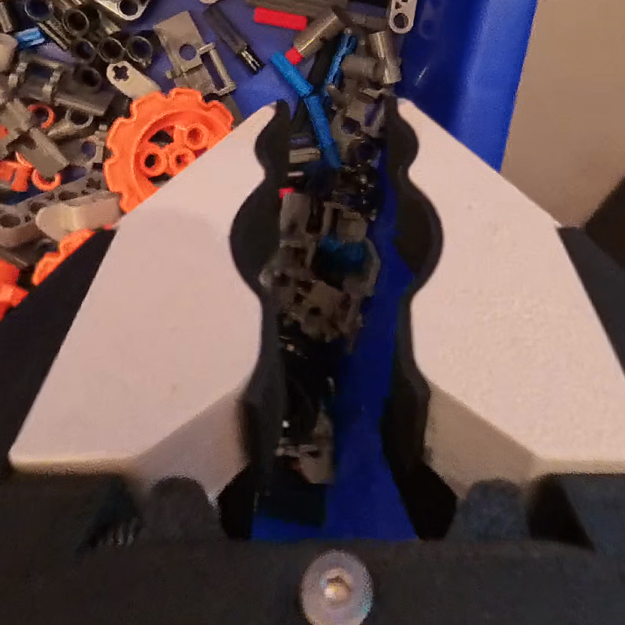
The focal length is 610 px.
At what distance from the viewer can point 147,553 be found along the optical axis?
2.30 inches

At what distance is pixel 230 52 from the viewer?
0.566 ft

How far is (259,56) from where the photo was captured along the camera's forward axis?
0.17 m

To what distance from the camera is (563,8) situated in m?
0.18

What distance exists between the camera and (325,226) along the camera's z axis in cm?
19.1

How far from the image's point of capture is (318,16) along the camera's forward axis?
164mm

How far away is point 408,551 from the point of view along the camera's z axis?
5.7 cm

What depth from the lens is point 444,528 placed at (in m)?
0.19
